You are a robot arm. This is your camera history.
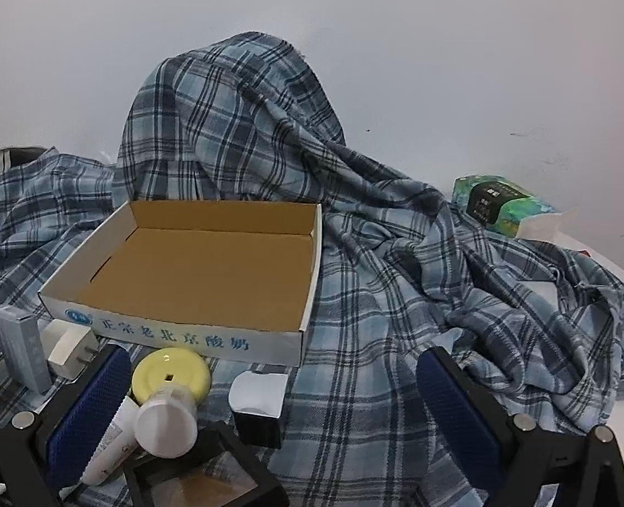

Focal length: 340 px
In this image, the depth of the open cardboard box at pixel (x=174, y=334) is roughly 0.229 m.
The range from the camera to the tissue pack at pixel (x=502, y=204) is 0.371 m.
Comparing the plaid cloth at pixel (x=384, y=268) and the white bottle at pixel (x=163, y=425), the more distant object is the plaid cloth.
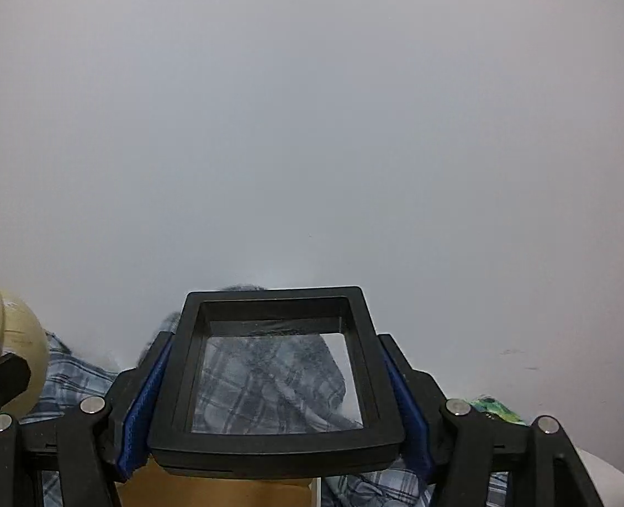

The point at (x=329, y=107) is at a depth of 0.439 m.
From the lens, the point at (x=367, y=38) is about 0.416 m away.
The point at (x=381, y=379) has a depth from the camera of 0.093 m.
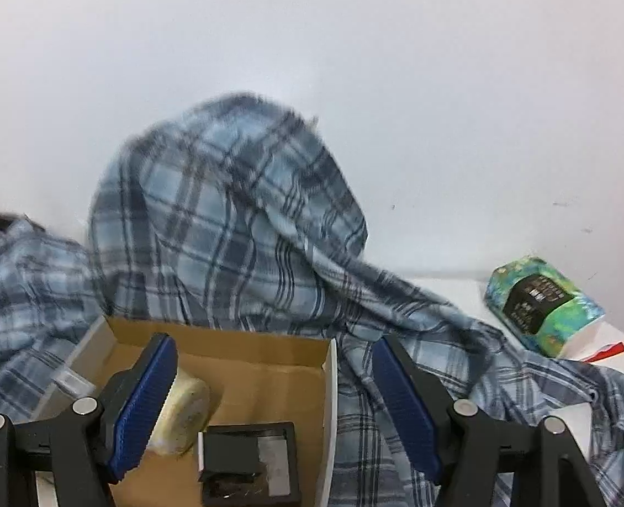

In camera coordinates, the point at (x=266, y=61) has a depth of 0.325 m.
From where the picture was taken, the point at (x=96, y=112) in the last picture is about 0.352 m away.
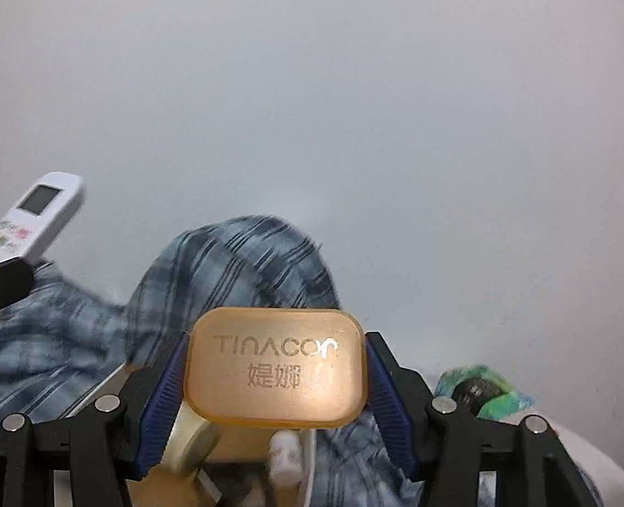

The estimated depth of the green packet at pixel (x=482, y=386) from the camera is 0.413 m.
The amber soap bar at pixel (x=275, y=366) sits 0.107 m from the camera.
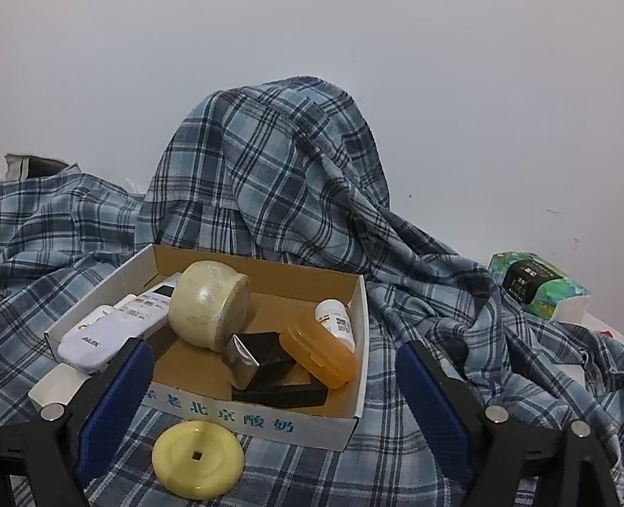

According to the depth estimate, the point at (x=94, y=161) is 0.499 m from the camera.
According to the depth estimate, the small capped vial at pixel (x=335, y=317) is 0.289 m from the camera.
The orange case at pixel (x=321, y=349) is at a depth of 0.231 m.
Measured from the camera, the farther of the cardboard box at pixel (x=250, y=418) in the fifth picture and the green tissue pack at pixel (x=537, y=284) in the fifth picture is the green tissue pack.
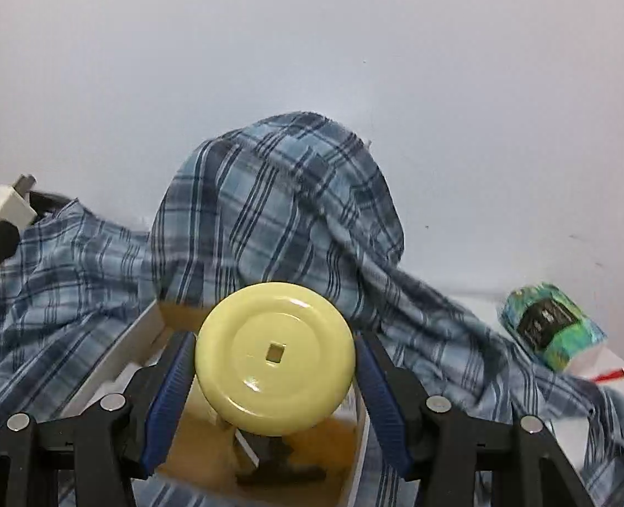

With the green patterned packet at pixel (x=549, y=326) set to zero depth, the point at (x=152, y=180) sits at 0.144 m.
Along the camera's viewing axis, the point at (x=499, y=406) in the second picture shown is 0.439 m out.
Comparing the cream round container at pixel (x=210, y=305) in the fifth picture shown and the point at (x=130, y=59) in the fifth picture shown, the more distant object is the point at (x=130, y=59) in the fifth picture shown.
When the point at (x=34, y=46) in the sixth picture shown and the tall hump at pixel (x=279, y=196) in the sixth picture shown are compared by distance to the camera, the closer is the tall hump at pixel (x=279, y=196) in the sixth picture shown.
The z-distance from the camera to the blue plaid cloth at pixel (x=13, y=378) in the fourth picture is 0.278 m.
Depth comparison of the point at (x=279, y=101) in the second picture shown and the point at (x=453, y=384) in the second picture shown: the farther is the point at (x=453, y=384) in the second picture shown.
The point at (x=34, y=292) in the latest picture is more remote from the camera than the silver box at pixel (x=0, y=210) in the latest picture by 0.207 m.
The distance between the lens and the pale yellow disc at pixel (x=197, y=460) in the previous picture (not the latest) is 0.172 m.
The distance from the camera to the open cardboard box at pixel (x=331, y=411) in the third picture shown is 0.230 m.
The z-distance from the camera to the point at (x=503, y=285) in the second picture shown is 0.476 m.
